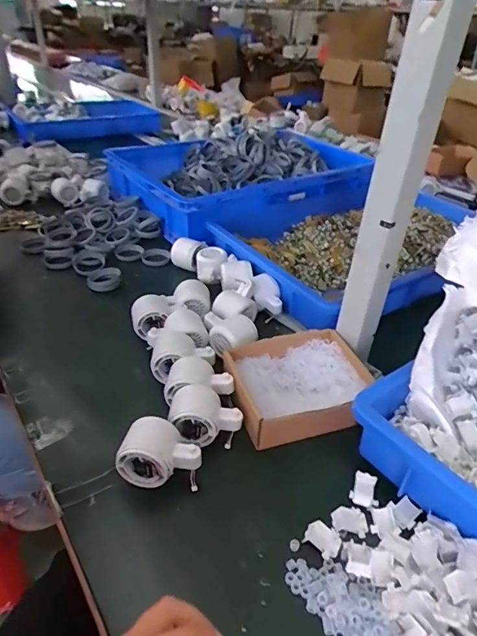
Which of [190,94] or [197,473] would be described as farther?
[190,94]

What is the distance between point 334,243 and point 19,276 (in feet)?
2.01

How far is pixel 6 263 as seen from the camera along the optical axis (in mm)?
826

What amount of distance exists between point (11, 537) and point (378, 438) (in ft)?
3.05

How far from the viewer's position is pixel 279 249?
3.005 feet

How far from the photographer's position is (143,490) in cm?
45.5

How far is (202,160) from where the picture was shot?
3.741ft

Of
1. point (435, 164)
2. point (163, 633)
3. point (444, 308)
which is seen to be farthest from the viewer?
point (435, 164)

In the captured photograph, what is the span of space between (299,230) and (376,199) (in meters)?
0.47

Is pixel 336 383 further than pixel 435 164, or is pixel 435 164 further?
pixel 435 164

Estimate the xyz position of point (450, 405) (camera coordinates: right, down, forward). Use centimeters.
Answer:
(24.7, 10.2, 50.6)

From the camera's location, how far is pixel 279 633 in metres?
0.36

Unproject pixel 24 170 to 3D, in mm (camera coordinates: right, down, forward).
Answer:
(-556, -382, 1123)

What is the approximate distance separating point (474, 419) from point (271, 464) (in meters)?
0.23

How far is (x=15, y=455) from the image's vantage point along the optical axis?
73.2 cm

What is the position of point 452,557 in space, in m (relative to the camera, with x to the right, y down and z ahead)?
(0.196, 0.219, 0.397)

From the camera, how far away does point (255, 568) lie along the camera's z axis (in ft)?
1.30

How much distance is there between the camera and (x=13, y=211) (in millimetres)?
987

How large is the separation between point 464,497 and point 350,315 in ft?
0.84

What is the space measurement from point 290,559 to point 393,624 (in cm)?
9.6

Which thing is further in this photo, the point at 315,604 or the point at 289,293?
the point at 289,293

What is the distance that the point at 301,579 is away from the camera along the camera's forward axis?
0.39 metres

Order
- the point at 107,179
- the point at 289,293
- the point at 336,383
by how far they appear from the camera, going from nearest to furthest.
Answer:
the point at 336,383 < the point at 289,293 < the point at 107,179
